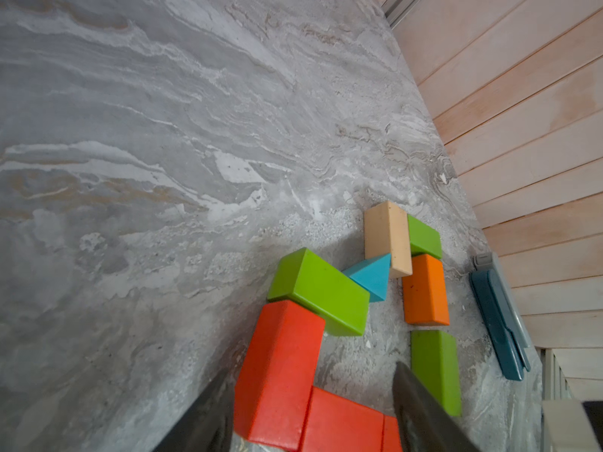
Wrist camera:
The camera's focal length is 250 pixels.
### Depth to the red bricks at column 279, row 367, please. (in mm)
120

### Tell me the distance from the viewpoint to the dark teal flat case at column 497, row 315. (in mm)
328

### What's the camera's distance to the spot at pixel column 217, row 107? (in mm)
173

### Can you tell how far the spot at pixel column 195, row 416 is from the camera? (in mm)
69

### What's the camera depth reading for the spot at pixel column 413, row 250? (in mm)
236

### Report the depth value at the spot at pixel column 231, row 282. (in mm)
146

